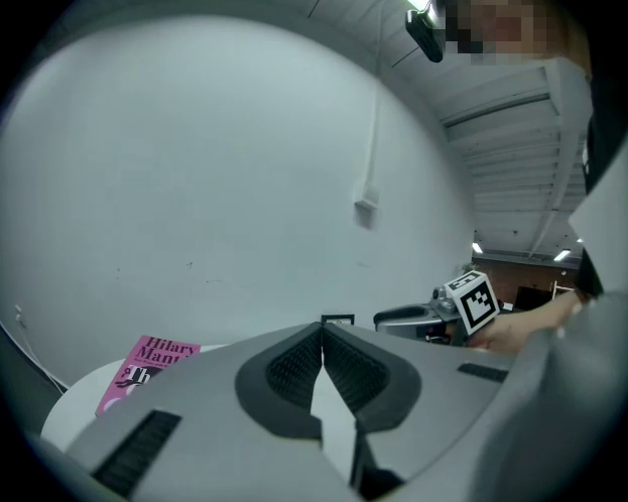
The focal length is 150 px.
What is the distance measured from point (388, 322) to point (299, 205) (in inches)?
15.77

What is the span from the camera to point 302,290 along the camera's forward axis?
0.50 metres

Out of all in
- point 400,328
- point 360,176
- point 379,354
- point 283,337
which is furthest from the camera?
point 360,176

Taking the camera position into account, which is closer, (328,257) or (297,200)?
(297,200)

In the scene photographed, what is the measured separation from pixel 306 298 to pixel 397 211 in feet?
1.91

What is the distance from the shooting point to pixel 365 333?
92 millimetres

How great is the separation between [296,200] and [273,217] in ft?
0.30

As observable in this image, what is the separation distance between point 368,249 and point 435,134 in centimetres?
127.9

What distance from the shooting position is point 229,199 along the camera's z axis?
1.265 feet

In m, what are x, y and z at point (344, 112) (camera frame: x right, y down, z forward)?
(0.126, -0.590, 0.506)

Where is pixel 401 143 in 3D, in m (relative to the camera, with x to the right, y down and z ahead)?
(0.482, -0.595, 0.666)

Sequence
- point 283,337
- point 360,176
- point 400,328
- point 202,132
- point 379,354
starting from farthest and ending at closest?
point 360,176
point 202,132
point 400,328
point 283,337
point 379,354

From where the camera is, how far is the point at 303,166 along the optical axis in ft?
1.52

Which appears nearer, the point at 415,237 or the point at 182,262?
the point at 182,262

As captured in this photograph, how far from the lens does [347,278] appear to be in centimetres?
56.9

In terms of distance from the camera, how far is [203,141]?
33.1cm

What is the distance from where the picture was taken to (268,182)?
1.396 ft

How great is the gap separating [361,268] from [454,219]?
114.8 cm

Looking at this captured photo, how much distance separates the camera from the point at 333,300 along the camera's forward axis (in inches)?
21.65

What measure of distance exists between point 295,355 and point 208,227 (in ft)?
1.39

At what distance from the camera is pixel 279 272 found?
1.519 ft

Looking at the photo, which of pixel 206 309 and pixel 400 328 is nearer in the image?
pixel 400 328

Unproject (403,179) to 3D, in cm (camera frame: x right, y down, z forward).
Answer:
(46.4, -37.0, 67.9)
